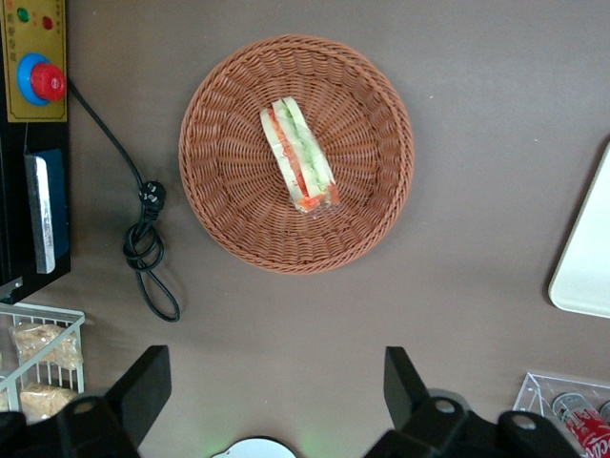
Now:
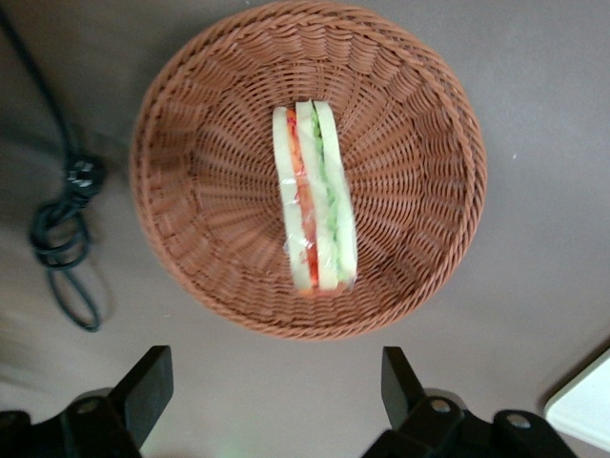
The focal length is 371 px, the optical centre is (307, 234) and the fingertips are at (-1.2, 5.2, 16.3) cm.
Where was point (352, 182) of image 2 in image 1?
[324, 146]
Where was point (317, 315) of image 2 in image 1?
[331, 250]
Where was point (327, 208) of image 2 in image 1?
[303, 152]
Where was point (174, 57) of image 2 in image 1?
[193, 96]
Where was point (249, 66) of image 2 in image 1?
[238, 91]
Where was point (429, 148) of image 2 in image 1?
[367, 107]
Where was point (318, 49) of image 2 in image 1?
[276, 67]
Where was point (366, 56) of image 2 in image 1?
[305, 61]
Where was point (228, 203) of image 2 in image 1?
[248, 187]
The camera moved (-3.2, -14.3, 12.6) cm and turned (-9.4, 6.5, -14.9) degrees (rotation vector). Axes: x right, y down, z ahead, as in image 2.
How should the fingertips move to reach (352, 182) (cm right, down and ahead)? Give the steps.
In image 1: (324, 146)
Lens distortion: small
Without the rotation = (324, 146) rotated by (9.4, -6.5, 14.9) degrees = (313, 82)
Shift in y = 82 − 182 = -100 px
Pixels from centre = 82 − 234 = -152 px
Depth = (focal length × move down − pixels from centre × move ahead) / shift = (371 × (-14.3) − (-152) × 12.6) / (-100) = (-5305.3 − (-1915.2)) / (-100) = -3390.1 / (-100) = 33.9 cm
Right of the camera = (x − centre x) × depth / focal length = (352 − 307) × 33.9 / 371 = 4.1 cm
Down from the camera = (y − centre y) × depth / focal length = (182 − 234) × 33.9 / 371 = -4.8 cm
Offset = (right, down, depth) − fingertips = (4.1, -4.8, 33.9) − (-1.2, 5.2, 16.3) = (5.3, -10.0, 17.6) cm
Between the fingers? no
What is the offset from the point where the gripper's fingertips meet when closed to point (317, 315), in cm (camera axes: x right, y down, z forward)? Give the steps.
In image 1: (331, 250)
Lens distortion: small
Without the rotation = (331, 250) rotated by (9.4, -6.5, 14.9) degrees = (292, 190)
Shift in y = 190 − 315 = -125 px
Pixels from centre = 190 − 234 = -44 px
Depth = (focal length × move down − pixels from centre × move ahead) / shift = (371 × (-14.3) − (-44) × 12.6) / (-125) = (-5305.3 − (-554.4)) / (-125) = -4750.9 / (-125) = 38.0 cm
Right of the camera = (x − centre x) × depth / focal length = (317 − 307) × 38.0 / 371 = 1.0 cm
Down from the camera = (y − centre y) × depth / focal length = (315 − 234) × 38.0 / 371 = 8.3 cm
Offset = (right, down, depth) − fingertips = (1.0, 8.3, 38.0) − (-1.2, 5.2, 16.3) = (2.2, 3.1, 21.7) cm
Between the fingers? no
